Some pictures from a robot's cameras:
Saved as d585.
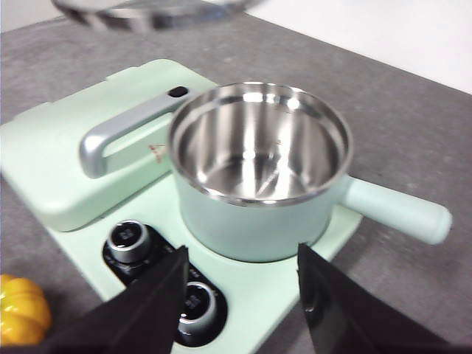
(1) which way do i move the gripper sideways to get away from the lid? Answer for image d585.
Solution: Right.
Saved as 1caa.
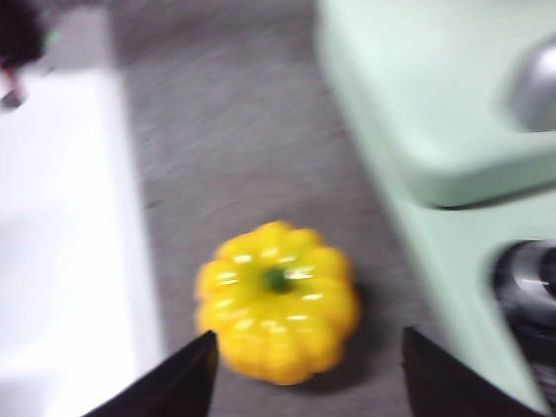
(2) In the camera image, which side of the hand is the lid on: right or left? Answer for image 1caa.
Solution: Right.
